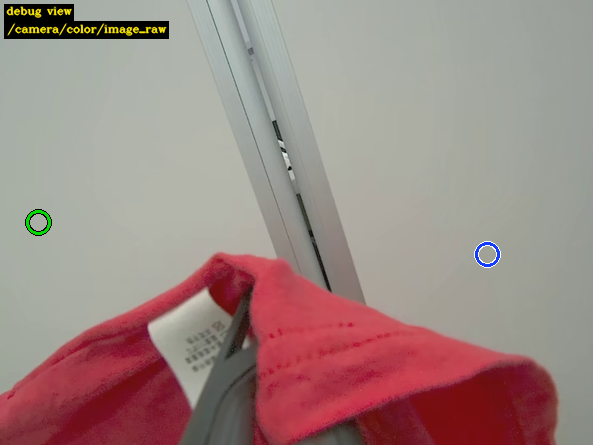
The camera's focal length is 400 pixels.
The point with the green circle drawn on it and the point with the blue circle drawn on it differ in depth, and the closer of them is the point with the blue circle drawn on it.
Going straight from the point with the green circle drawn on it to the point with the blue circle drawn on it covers 48.3 centimeters.
